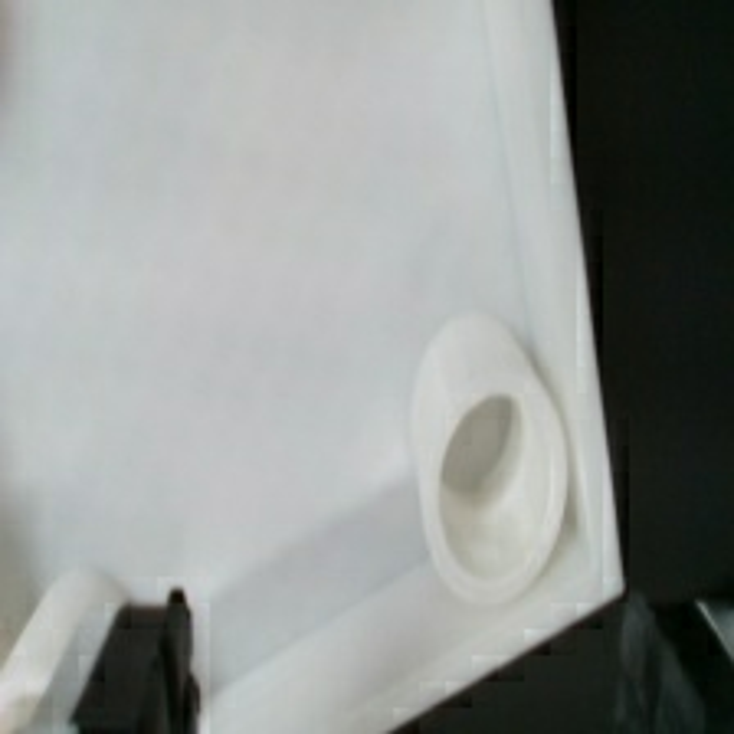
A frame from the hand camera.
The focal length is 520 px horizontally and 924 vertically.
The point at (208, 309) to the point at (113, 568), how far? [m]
around 0.052 m
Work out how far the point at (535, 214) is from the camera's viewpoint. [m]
around 0.139 m
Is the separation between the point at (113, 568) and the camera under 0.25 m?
yes
